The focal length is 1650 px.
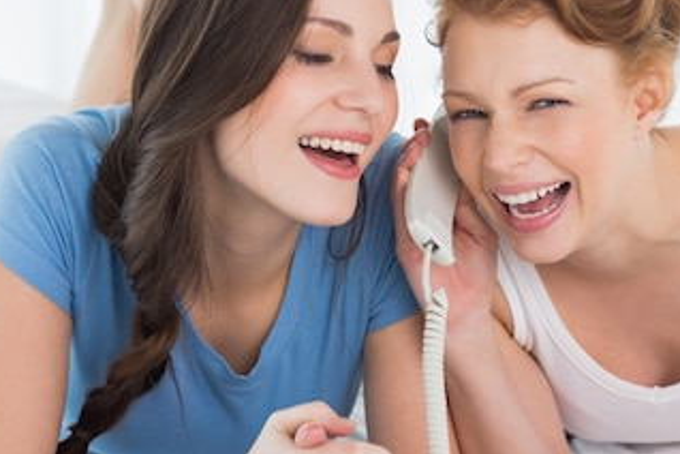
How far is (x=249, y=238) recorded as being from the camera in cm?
173

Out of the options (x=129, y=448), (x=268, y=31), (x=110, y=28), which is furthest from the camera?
(x=110, y=28)

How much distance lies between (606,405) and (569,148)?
14.5 inches

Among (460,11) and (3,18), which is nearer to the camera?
(460,11)

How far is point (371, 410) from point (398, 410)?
0.06 m

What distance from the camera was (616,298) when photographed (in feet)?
6.04

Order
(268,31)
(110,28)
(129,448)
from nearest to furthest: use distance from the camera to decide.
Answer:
1. (268,31)
2. (129,448)
3. (110,28)

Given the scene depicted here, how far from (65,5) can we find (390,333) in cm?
215

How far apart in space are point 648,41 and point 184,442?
669 mm

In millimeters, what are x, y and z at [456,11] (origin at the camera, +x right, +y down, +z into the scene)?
(114, -211, 1622)

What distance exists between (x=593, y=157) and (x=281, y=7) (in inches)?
13.3

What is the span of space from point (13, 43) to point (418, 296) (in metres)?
2.19

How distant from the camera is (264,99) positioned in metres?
1.57

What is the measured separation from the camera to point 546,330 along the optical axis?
1801 mm

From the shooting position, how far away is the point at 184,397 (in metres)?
1.77

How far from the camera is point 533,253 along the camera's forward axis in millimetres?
1624

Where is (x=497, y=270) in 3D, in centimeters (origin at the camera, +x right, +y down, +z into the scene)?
(17, 5, 181)

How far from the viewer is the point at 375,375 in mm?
1769

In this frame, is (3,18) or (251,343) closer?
(251,343)

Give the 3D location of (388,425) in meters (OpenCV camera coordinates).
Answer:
(0.05, 0.21, 1.72)

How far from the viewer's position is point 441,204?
1657 mm

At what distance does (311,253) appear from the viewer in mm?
1767
